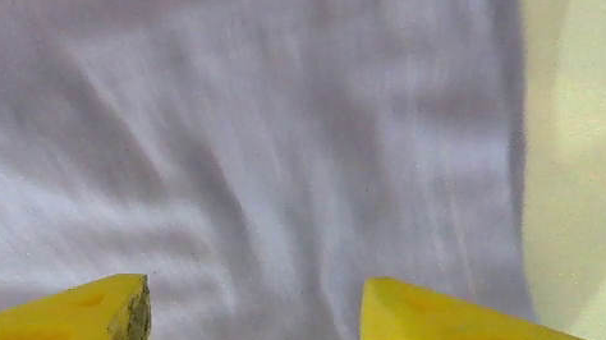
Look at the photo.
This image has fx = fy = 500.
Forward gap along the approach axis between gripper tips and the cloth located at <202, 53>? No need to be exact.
around 55 mm
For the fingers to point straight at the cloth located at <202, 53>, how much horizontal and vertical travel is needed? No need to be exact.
left: 14 mm; up: 29 mm
